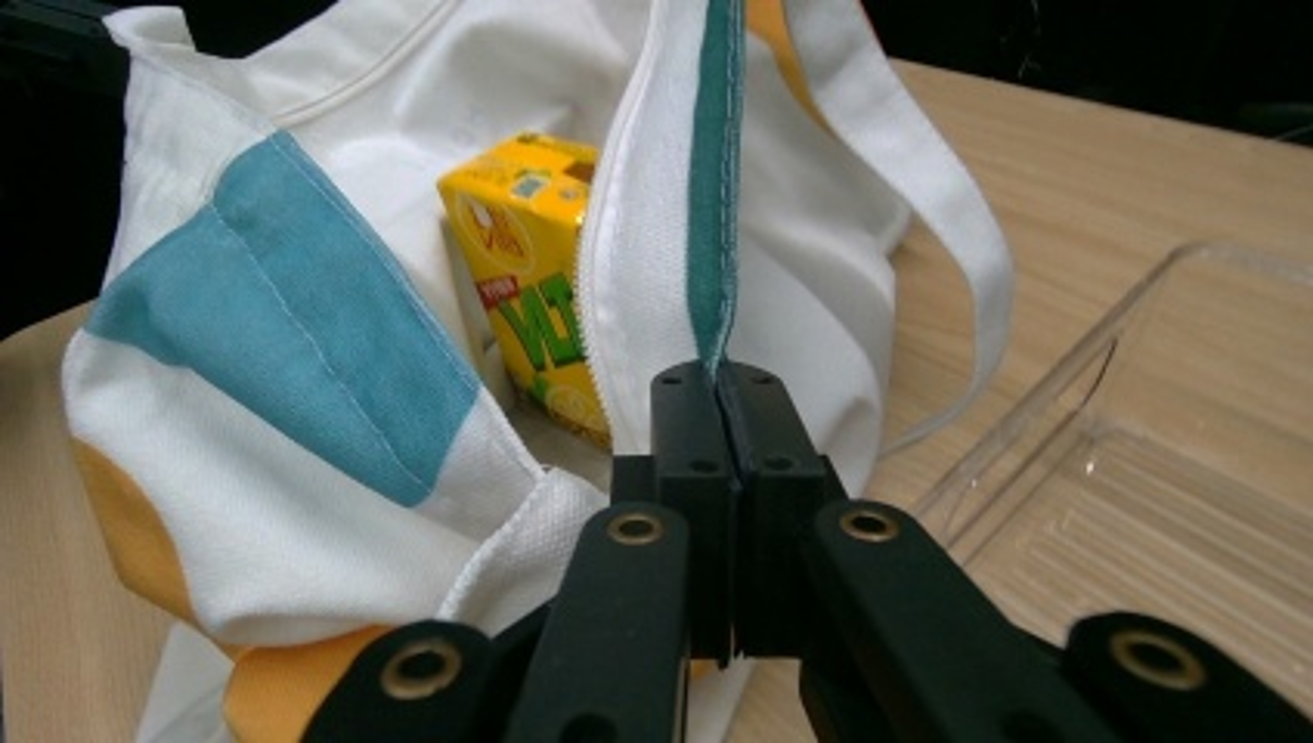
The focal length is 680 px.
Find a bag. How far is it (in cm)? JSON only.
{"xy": [329, 503], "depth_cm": 15.5}
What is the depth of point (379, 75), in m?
0.27
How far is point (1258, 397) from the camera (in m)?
0.25
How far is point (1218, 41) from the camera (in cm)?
133.7
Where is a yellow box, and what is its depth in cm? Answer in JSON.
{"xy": [512, 193], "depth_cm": 20.5}
